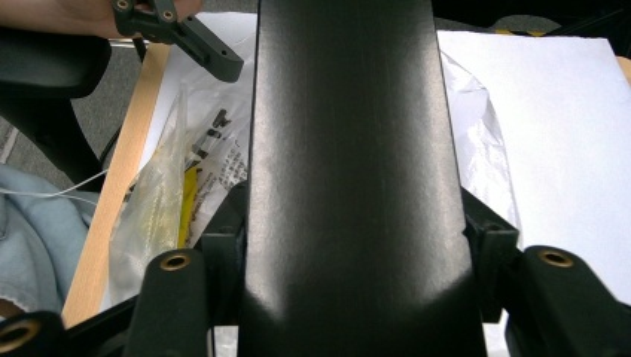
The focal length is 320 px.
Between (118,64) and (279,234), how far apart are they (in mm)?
1354

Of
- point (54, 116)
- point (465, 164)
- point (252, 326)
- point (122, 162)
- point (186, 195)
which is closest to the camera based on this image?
point (252, 326)

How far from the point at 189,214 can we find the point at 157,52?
0.206 meters

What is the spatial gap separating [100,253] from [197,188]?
95mm

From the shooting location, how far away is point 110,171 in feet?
0.954

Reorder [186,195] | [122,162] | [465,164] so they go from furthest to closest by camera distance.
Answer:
[122,162] > [186,195] > [465,164]

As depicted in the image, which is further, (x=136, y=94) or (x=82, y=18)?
(x=136, y=94)

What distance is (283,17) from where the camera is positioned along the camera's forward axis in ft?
0.259

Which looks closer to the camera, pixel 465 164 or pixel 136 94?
pixel 465 164

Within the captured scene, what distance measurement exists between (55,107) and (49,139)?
5.9 centimetres

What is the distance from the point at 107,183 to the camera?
28.6 centimetres

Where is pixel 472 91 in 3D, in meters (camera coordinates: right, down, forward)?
(0.105, -0.058, 0.215)

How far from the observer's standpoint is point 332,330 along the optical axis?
56mm

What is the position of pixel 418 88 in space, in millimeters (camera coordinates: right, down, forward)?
(23, -20, 71)

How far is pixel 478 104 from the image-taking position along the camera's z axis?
8.13 inches

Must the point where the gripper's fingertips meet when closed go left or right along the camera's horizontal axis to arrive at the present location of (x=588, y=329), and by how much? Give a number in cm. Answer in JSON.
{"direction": "right", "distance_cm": 3.2}

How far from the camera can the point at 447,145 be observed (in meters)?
0.069

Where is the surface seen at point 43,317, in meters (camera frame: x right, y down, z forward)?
(-0.045, 0.023, 0.053)

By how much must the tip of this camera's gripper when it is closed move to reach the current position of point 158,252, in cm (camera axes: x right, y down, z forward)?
(-9.9, 3.6, 7.4)

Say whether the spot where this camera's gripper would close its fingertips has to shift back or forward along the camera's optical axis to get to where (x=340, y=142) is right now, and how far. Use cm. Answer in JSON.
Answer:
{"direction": "back", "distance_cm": 4.5}

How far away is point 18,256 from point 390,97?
32.8 centimetres

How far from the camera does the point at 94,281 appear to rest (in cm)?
25.0

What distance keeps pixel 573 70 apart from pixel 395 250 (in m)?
0.436

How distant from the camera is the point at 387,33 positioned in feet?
0.247

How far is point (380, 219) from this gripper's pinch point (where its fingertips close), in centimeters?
5.0

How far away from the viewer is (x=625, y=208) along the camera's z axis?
0.297 metres

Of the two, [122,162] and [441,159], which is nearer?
[441,159]
